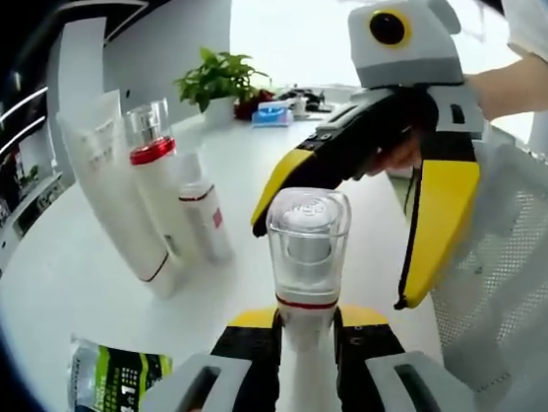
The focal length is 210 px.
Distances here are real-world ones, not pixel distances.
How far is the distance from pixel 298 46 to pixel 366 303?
2.28 metres

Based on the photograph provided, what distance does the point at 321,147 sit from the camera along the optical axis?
0.12m

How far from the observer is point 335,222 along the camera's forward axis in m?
0.06

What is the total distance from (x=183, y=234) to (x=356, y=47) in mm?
212

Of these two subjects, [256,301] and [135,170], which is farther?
[256,301]

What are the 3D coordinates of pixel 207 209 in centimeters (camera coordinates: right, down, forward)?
(-5.7, 0.2, 17.0)

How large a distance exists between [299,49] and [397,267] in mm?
2241

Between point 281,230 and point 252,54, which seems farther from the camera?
point 252,54

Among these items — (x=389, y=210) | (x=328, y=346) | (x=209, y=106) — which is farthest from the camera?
(x=209, y=106)

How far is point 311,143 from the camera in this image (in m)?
0.13

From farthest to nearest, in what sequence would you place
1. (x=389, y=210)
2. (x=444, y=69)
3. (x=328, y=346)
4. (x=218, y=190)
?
(x=218, y=190) → (x=389, y=210) → (x=328, y=346) → (x=444, y=69)

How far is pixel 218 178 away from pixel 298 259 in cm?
34.5

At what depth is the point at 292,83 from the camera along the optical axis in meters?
1.91

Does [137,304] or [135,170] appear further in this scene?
[137,304]

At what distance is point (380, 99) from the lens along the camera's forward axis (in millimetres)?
107

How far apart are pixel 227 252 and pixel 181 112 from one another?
8.750 ft

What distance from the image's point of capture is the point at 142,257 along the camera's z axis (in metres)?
0.15

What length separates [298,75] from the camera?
6.068 ft

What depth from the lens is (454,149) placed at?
0.189 ft

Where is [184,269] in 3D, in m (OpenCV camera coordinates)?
(-0.097, 0.065, 0.201)

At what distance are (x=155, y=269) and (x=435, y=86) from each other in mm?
255

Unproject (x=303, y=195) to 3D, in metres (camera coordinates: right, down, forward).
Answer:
(0.010, -0.004, 0.073)

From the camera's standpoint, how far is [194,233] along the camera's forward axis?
0.18 metres
